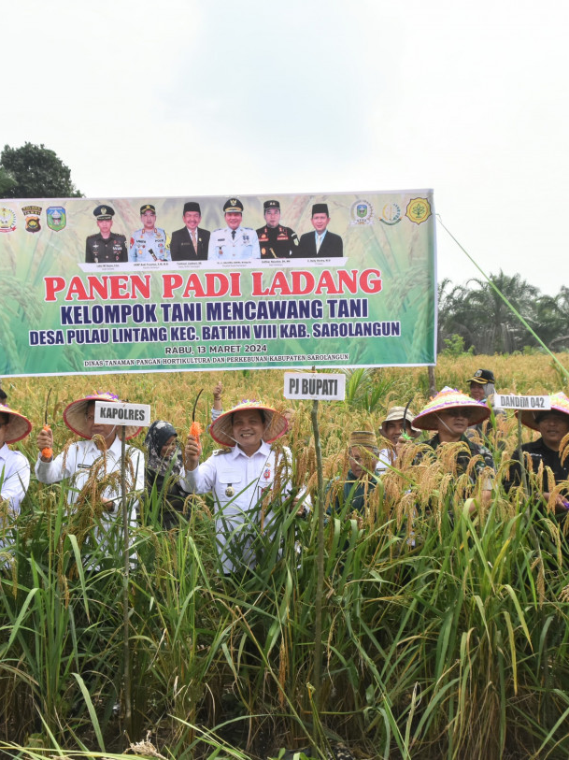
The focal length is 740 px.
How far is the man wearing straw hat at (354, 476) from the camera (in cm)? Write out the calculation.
Endpoints: (361, 430), (340, 512)
Physical size: about 37.4 cm
Size in pixels = sqrt((361 - 340)^2 + (512 - 430)^2) = 85 px
Distance from the camera = focal length * physical size / size in pixels = 740 * 37.4 / 85 = 325.6 cm
